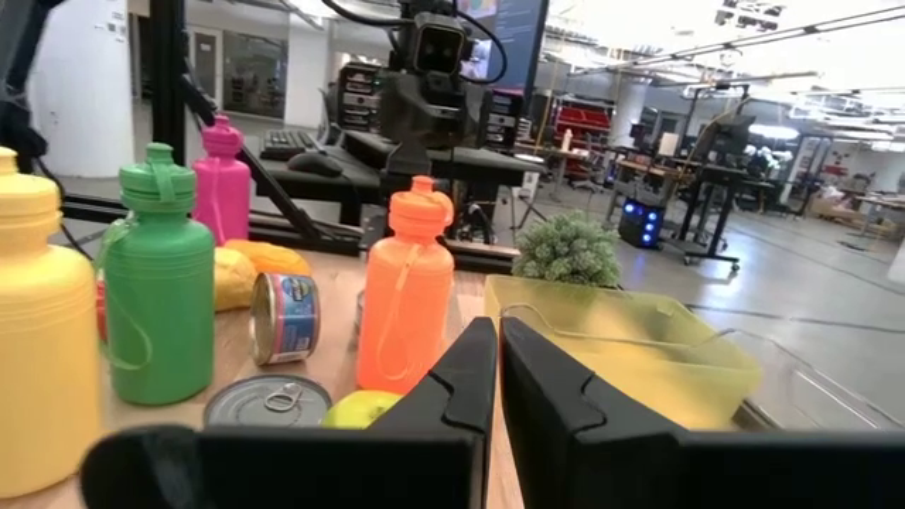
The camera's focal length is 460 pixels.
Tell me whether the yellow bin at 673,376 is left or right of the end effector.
Right.
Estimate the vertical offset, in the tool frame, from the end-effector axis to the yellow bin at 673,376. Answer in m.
0.200 meters down.
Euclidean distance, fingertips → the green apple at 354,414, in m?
0.210 meters.
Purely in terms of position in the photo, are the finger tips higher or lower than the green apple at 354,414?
Higher.
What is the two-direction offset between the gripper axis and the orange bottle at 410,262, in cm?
4.3 centimeters left, 7.2 centimeters down.
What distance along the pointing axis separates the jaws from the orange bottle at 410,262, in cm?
23.3 centimeters.
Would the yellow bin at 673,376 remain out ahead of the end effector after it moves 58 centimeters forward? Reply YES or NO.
NO.
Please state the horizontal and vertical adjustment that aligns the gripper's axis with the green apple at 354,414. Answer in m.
0.073 meters left, 0.139 meters down.
